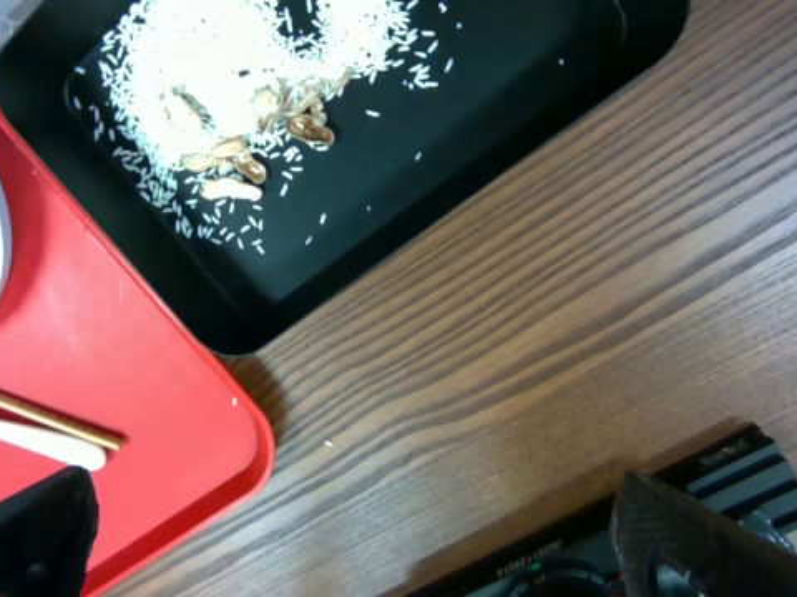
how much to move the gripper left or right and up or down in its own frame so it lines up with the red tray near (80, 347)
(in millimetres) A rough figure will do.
173 mm left, 97 mm down
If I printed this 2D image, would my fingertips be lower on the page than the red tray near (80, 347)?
Yes
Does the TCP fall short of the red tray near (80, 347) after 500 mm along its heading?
No
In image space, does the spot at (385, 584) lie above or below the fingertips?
Below
